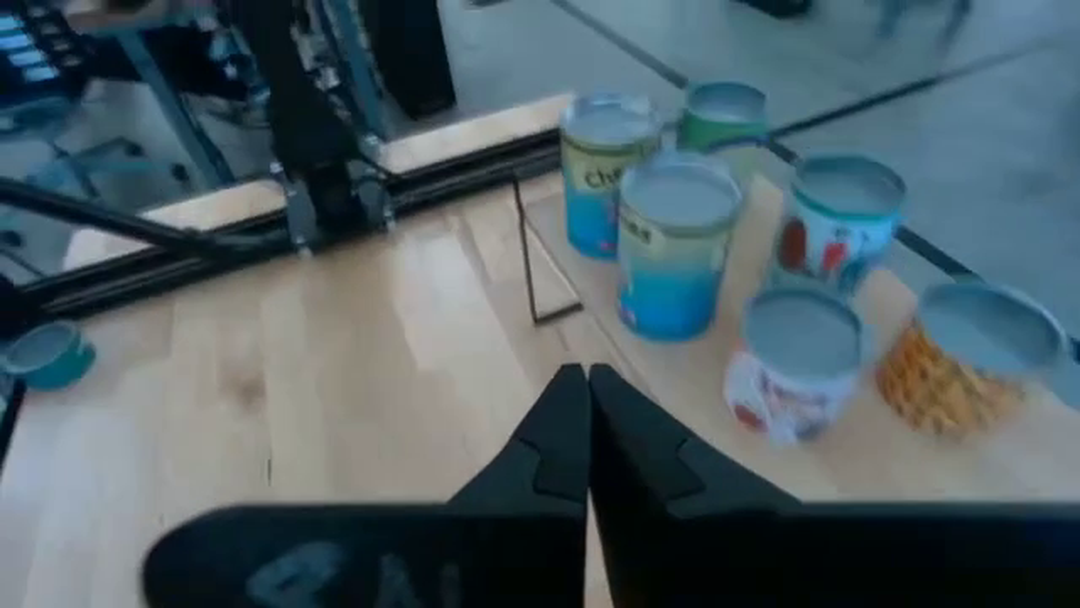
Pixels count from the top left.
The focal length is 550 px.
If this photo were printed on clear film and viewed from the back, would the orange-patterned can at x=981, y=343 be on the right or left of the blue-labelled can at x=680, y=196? Left
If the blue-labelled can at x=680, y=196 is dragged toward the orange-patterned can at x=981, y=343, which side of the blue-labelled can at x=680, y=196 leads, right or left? Right
